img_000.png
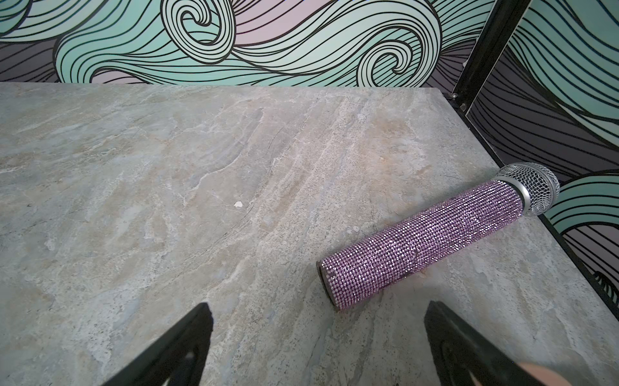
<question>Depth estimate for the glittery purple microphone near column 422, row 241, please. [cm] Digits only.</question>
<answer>16.5</answer>
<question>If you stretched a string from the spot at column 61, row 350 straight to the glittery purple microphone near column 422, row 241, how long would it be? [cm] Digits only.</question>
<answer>26.1</answer>
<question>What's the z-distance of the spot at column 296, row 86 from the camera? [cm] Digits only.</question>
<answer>42.0</answer>
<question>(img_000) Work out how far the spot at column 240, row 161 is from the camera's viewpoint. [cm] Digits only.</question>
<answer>26.7</answer>
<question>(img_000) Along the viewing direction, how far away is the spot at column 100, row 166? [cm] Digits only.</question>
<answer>25.4</answer>
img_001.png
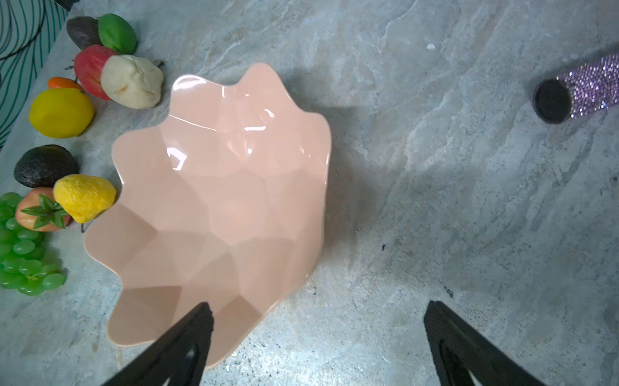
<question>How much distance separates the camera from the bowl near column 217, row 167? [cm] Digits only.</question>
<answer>26.1</answer>
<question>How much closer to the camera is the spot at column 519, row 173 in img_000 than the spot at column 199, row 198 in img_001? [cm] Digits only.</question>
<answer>5.7</answer>
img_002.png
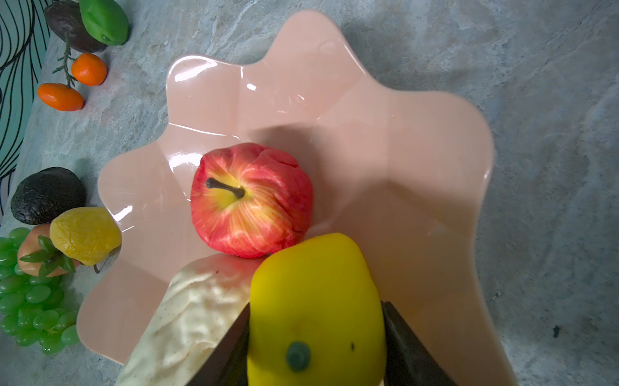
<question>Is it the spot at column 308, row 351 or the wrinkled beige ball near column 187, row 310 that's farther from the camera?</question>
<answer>wrinkled beige ball near column 187, row 310</answer>
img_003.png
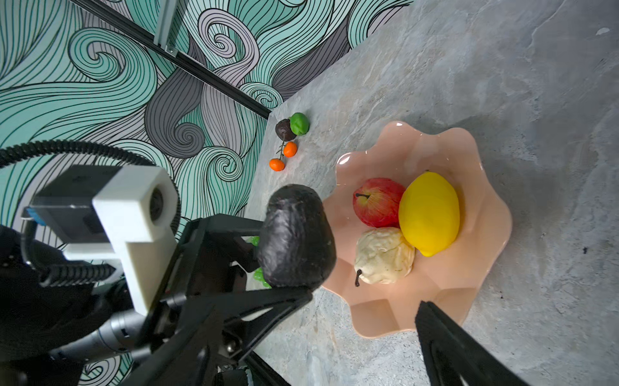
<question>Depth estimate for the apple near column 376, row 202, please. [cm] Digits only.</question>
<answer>27.4</answer>
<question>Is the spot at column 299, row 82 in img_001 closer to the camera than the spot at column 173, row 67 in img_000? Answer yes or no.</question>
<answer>yes</answer>
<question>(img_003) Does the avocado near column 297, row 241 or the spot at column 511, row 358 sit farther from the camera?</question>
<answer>spot at column 511, row 358</answer>
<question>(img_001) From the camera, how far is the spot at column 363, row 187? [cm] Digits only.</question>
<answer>21.9</answer>
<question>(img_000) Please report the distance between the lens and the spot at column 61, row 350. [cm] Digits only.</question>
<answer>14.7</answer>
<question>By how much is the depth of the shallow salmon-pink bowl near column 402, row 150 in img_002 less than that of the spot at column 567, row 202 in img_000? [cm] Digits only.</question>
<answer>16.2</answer>
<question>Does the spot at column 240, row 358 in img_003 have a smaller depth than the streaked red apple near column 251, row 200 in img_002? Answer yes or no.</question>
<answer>no</answer>
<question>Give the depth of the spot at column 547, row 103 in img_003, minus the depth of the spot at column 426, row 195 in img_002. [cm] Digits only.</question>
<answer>13.9</answer>
